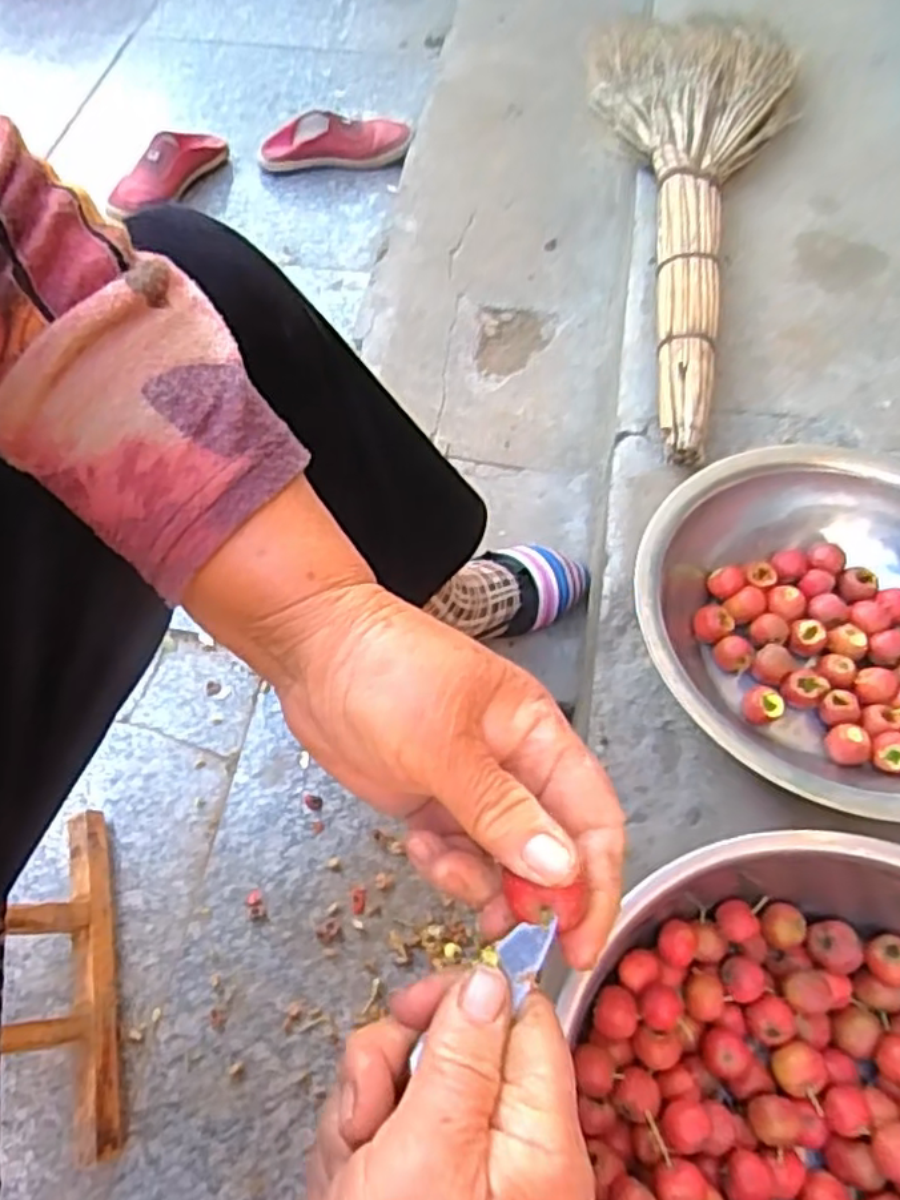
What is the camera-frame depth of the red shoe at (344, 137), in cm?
128.1
